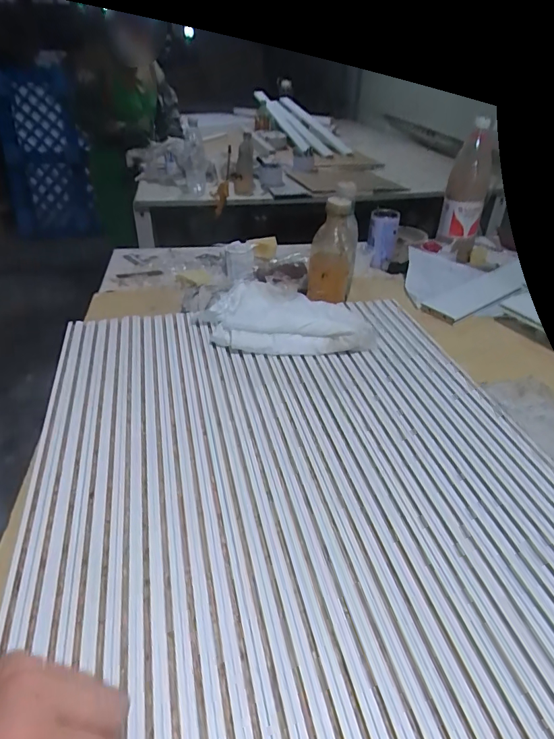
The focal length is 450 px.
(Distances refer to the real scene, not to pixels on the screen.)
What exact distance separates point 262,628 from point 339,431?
0.727 feet

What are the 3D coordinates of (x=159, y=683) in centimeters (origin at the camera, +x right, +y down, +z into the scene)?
(-7.6, 20.3, 29.1)

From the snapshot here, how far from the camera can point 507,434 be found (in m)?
0.502

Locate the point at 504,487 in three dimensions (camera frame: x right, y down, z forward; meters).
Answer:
(0.232, 0.120, 0.459)

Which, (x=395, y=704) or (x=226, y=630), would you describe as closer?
(x=395, y=704)

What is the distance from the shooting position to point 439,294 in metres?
0.872

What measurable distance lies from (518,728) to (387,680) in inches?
3.16

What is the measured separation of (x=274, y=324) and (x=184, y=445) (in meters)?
0.204

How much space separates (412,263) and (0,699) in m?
0.922

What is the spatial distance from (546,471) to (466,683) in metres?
0.246

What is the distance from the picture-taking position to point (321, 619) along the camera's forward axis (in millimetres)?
327

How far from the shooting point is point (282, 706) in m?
0.283

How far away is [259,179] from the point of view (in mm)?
1619

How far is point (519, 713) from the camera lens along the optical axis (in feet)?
0.935

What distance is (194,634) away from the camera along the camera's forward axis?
1.041 feet

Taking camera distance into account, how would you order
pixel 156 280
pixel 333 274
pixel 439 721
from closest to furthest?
pixel 439 721, pixel 333 274, pixel 156 280

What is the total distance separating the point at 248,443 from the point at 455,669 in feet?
0.833

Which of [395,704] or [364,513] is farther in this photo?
[364,513]

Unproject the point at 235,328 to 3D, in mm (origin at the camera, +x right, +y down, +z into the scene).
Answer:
(-55, -54, 592)

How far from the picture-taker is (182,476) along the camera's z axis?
427 mm

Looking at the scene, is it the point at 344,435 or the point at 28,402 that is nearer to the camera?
the point at 344,435

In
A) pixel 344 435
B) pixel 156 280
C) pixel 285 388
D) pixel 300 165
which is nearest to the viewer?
pixel 344 435

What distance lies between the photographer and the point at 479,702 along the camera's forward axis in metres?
0.290
